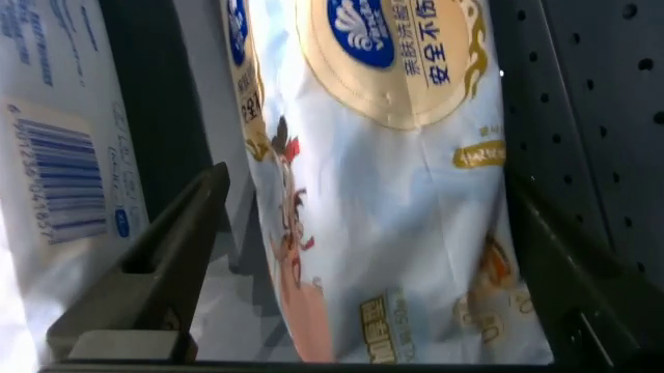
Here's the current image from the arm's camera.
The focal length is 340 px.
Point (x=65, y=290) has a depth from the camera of 7.4 cm.
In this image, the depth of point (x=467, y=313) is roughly 8.7 cm.
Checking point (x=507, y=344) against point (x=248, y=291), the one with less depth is point (x=507, y=344).
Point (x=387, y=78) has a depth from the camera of 8.7 cm.
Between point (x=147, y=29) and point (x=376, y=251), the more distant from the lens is point (x=147, y=29).
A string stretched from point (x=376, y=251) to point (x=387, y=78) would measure 4.4 cm.
